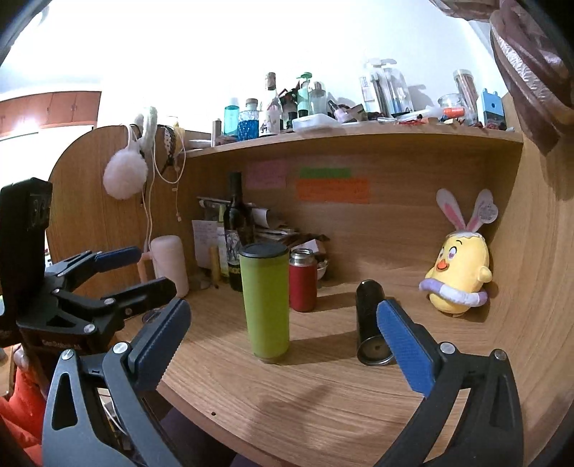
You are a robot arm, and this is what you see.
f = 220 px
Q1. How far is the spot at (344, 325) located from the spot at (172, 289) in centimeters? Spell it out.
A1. thirty-five centimetres

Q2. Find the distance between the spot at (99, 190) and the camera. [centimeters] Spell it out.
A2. thirty-seven centimetres

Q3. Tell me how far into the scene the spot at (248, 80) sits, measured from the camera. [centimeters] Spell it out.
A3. sixty-four centimetres

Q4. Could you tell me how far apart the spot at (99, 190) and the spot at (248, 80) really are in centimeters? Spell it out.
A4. sixty-one centimetres

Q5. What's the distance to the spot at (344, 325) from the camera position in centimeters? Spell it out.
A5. forty centimetres

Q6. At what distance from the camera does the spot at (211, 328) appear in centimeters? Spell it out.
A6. forty centimetres

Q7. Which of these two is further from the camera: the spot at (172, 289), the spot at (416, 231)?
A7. the spot at (416, 231)

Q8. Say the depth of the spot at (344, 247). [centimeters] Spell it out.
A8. fifty-nine centimetres

